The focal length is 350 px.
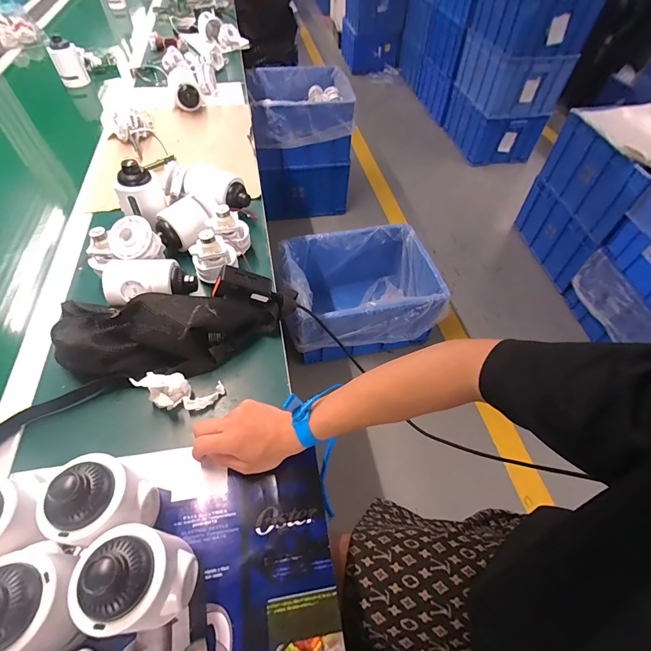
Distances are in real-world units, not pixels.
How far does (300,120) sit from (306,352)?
94.6 centimetres

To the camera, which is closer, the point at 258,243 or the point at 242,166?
the point at 258,243

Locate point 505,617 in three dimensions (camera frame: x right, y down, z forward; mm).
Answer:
(199, 323, 391)

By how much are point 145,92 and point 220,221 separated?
2.413 feet

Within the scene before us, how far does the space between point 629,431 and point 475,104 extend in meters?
2.154

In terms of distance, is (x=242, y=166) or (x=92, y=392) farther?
(x=242, y=166)

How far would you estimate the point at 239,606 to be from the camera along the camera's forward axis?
35.0 cm

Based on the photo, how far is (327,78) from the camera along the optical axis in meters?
1.611

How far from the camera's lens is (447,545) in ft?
1.478

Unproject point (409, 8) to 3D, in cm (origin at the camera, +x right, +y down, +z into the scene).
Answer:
(50.4, -191.4, 213.7)

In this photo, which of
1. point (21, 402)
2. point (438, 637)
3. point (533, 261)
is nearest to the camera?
point (438, 637)

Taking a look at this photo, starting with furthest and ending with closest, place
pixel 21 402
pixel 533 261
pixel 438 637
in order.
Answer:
pixel 533 261 → pixel 21 402 → pixel 438 637

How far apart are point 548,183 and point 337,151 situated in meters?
0.890

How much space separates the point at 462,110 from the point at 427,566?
228.0 cm

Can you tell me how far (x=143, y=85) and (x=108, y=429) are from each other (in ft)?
3.531

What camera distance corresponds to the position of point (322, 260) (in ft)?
4.878

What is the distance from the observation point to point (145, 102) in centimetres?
98.9

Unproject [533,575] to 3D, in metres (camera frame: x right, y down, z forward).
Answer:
(0.230, 0.277, 0.392)

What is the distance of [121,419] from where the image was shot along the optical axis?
474 millimetres

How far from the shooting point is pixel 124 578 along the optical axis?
0.909 ft

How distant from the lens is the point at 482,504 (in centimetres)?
100.7

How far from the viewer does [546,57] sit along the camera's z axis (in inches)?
56.08

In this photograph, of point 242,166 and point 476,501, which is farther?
point 476,501
